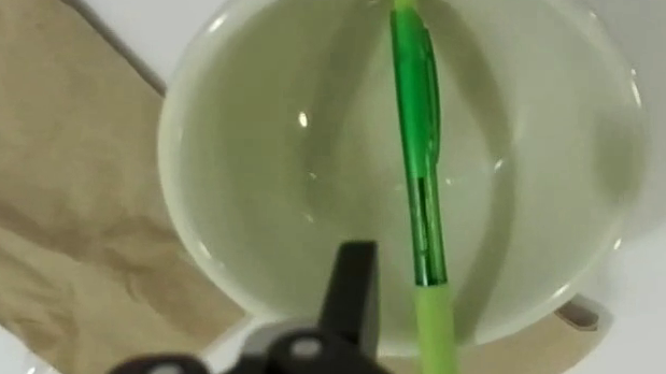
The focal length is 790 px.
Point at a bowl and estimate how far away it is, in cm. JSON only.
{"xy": [278, 142], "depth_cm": 25.4}
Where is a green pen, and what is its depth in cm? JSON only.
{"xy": [412, 45], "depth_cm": 23.6}
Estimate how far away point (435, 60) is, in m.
0.248
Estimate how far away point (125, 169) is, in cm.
27.0
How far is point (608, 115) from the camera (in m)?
0.216
